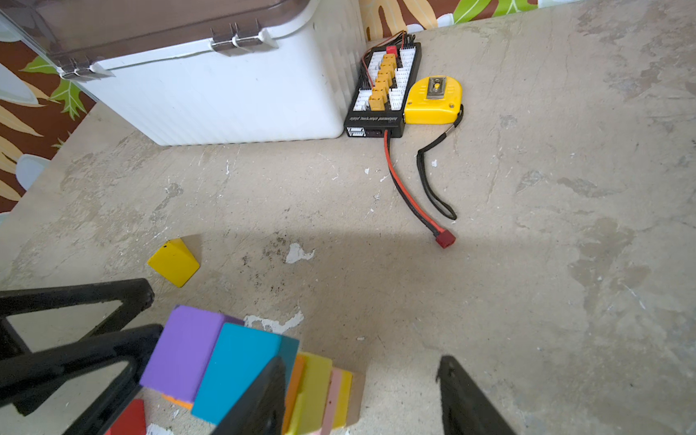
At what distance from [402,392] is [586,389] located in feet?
0.38

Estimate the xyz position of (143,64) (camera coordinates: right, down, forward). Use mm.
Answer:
(-207, -146, 288)

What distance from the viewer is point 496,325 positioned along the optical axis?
0.20 metres

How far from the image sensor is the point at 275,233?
0.30m

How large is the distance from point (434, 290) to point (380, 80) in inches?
9.34

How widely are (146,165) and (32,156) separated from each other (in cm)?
33.2

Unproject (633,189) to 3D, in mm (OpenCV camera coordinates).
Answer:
(230, -21, 210)

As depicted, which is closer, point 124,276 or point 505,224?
point 505,224

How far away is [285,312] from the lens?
0.25 metres

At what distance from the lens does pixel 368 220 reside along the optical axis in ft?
0.89

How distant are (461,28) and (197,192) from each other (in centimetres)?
41.0

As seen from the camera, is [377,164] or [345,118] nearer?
[377,164]

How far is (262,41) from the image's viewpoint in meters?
0.22

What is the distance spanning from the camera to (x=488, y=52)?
330mm

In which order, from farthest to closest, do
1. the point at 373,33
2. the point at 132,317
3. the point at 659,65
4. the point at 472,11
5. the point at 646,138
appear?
the point at 373,33, the point at 472,11, the point at 659,65, the point at 646,138, the point at 132,317

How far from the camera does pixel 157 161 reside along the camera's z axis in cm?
43.3

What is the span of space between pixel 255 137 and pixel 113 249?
8.91 inches

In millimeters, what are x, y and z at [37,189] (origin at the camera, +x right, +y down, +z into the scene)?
(-536, -45, 500)

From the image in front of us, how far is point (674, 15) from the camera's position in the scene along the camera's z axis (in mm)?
274

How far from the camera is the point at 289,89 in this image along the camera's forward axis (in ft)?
0.91

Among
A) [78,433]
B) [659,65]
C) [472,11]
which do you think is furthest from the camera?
[472,11]

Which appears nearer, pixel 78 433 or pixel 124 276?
pixel 78 433

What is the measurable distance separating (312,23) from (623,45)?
32.3 cm
